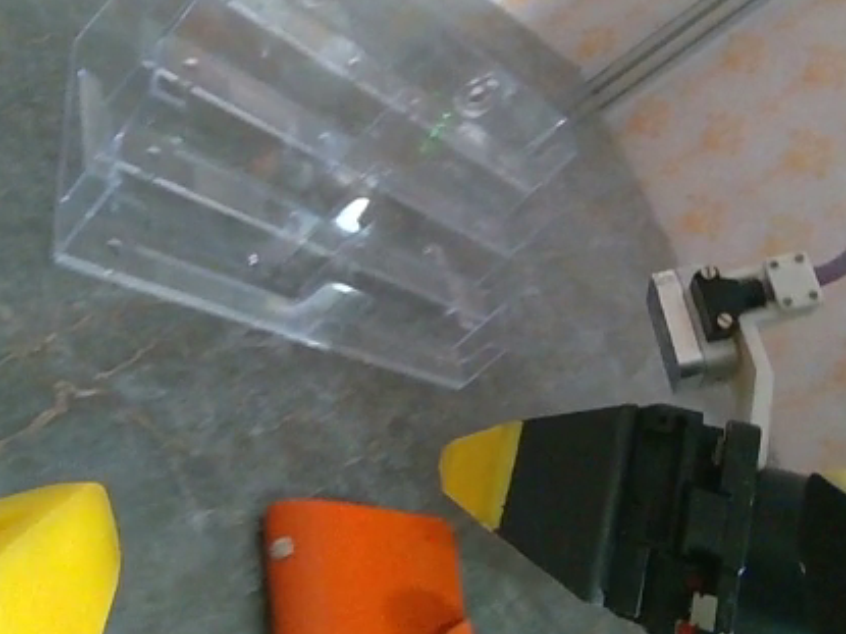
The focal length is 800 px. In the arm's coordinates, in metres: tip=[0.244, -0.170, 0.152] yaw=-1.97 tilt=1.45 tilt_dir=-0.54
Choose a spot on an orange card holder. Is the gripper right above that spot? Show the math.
Orange card holder: at (365, 588)
Where the gripper would land: below the picture
Offset right in the picture ~ 0.097 m
Offset up in the picture ~ 0.077 m
Picture right, in the arm's axes = (cos(yaw), sin(yaw)) = (cos(-1.97), sin(-1.97)) = (-0.389, -0.921)
Picture up, in the arm's axes = (-sin(yaw), cos(yaw)) = (0.921, -0.389)
Move = offset right * picture right + offset up * picture up = 0.097 * (-0.389, -0.921) + 0.077 * (0.921, -0.389) = (0.033, -0.119) m
Target = tip + move = (0.244, -0.170) + (0.033, -0.119) = (0.277, -0.289) m
Distance to move = sqrt(0.033**2 + (-0.119)**2) = 0.123 m
Lined up (within 0.02 m)? 0.123 >= 0.02, so no
